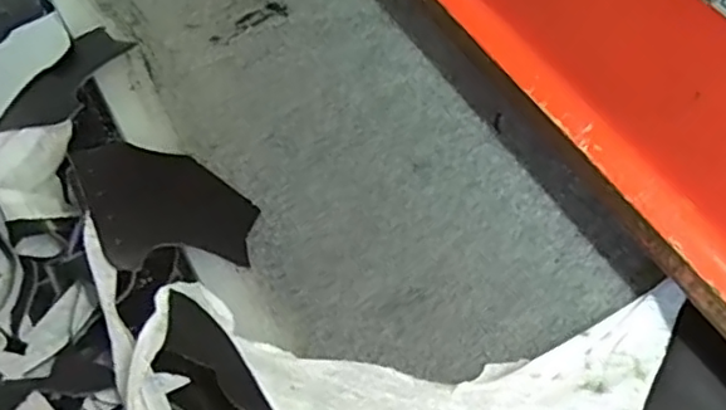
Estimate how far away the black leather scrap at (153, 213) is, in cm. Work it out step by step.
Opposite edges: (86, 207), (258, 209)
True size ≈ 12.1 cm
Size in the image = √((258 − 86)² + (209 − 207)²) = 172 px
Focal length ≈ 710 px
Distance from the camera = focal length × true size / size in the image = 710 × 12.1 / 172 = 49.9 cm
